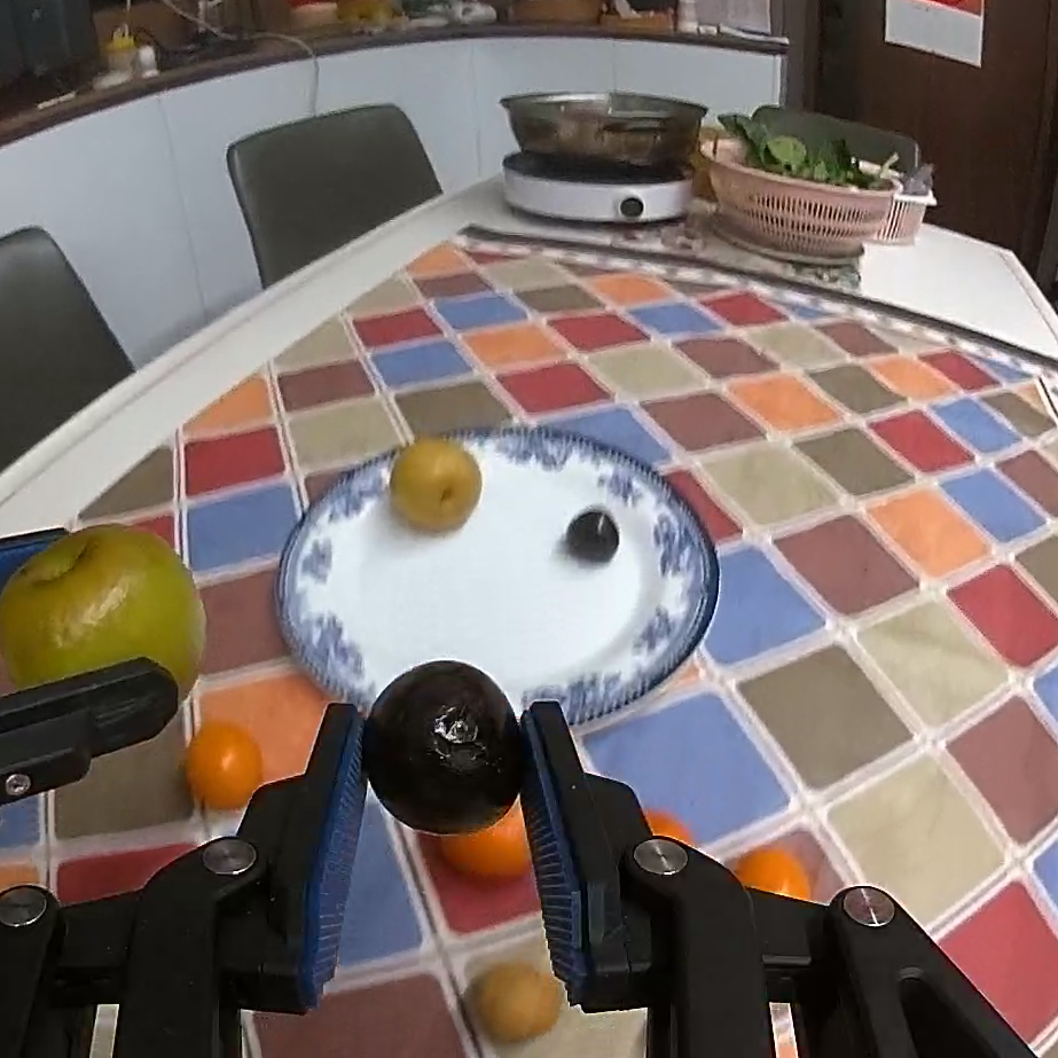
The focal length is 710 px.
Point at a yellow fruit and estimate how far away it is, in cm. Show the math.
Pixel: (435, 485)
Edge pixels: (436, 437), (436, 535)
Size in pixels = 535 - 437 = 98 px
Real size ≈ 5.1 cm
Distance = focal length · real size / size in pixels = 710 · 5.1 / 98 = 36.9 cm
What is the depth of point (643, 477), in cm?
38.5
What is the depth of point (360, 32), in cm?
142.0
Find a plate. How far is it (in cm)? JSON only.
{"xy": [318, 617], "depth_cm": 32.8}
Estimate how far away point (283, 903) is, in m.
0.070
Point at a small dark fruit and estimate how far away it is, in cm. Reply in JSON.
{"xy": [593, 537], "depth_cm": 34.4}
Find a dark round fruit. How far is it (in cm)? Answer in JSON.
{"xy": [449, 749], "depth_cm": 10.3}
